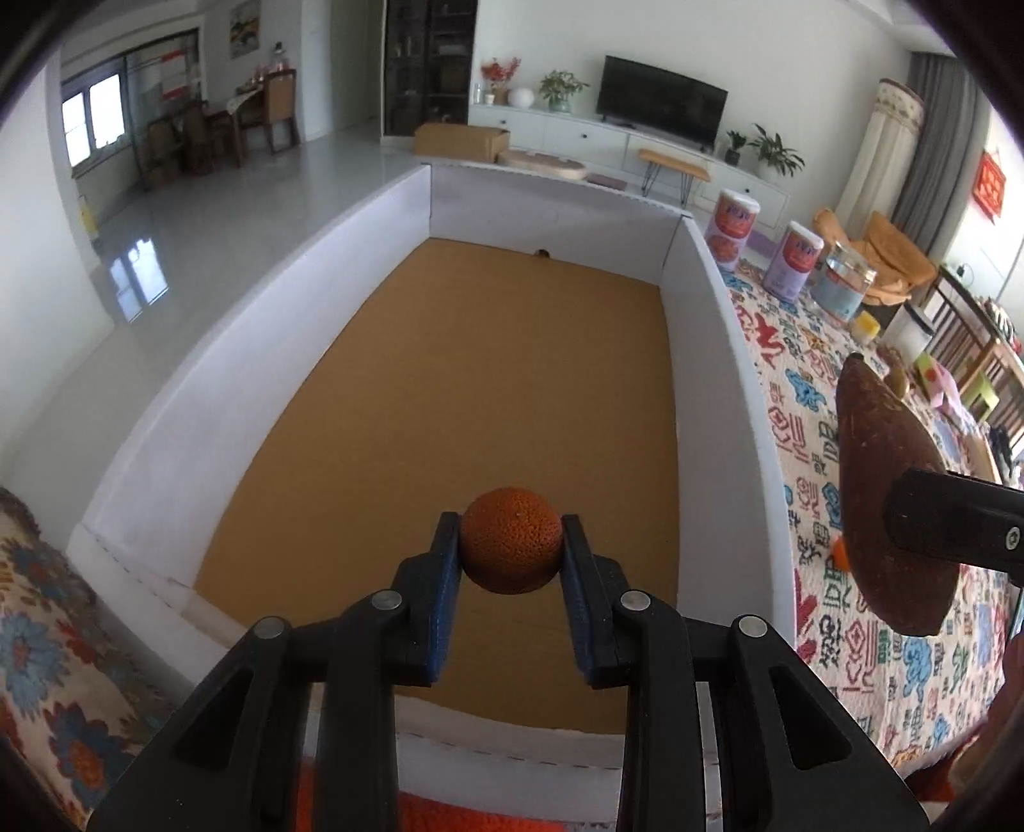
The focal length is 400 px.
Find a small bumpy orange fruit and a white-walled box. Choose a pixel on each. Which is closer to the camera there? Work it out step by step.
Small bumpy orange fruit: at (511, 541), depth: about 9.7 cm
White-walled box: at (736, 410), depth: about 18.9 cm
Depths: 9.7 < 18.9
Closer to the camera: small bumpy orange fruit
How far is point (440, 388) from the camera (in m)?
0.280
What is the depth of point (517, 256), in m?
0.409
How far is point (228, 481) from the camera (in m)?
0.202
